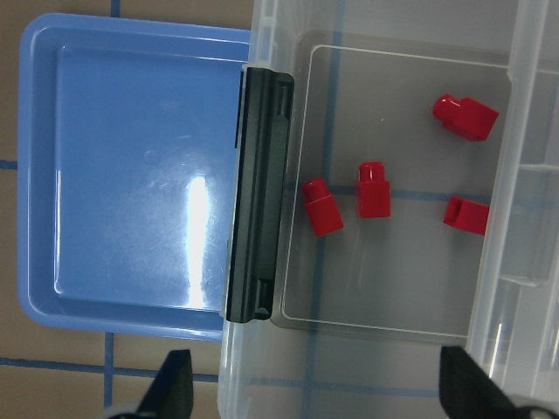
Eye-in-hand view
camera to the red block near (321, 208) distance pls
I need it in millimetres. From the viewpoint of this photo, the red block near (321, 208) is 417 millimetres away.
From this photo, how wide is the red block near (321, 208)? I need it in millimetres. The red block near (321, 208) is approximately 31 millimetres in width.
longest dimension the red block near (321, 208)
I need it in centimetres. The maximum extent of the red block near (321, 208) is roughly 5.8 centimetres.
